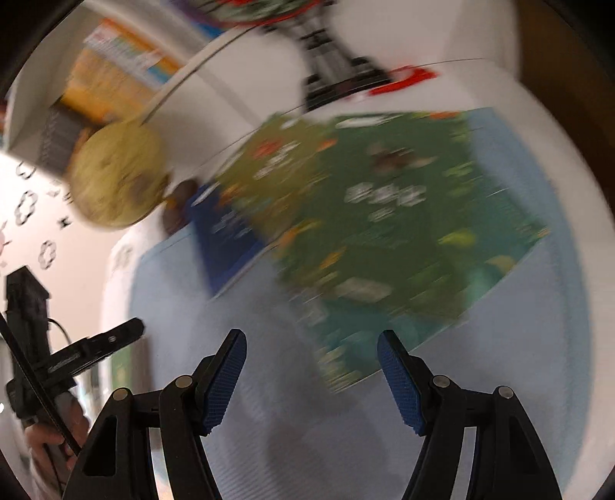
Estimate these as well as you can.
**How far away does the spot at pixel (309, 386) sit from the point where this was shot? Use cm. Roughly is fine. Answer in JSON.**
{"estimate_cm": 20}

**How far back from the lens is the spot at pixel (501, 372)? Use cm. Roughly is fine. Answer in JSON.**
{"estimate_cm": 13}

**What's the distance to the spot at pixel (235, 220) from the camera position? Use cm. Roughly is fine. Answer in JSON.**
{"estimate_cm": 30}

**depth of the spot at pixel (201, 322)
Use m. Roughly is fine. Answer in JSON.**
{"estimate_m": 0.30}

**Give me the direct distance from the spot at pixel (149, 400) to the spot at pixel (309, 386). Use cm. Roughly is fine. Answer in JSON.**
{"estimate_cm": 16}

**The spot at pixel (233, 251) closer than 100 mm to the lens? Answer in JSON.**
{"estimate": false}

